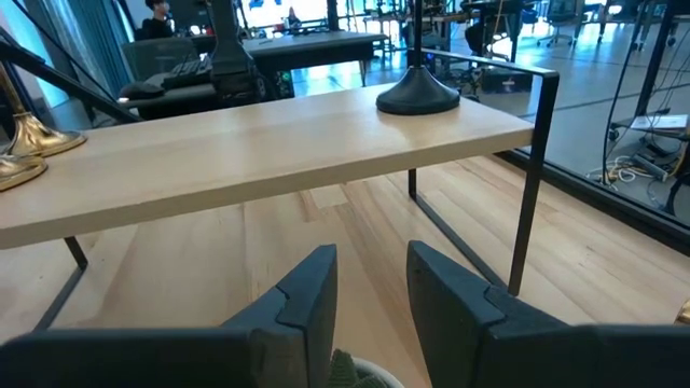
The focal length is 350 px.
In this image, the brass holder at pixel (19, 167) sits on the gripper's left.
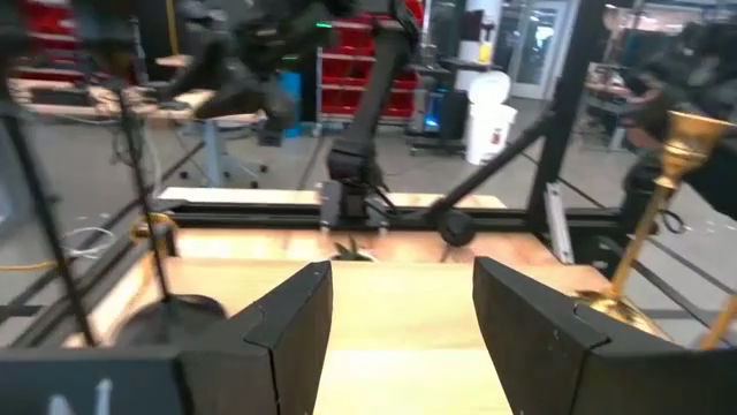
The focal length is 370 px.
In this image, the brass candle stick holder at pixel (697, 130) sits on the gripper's right.
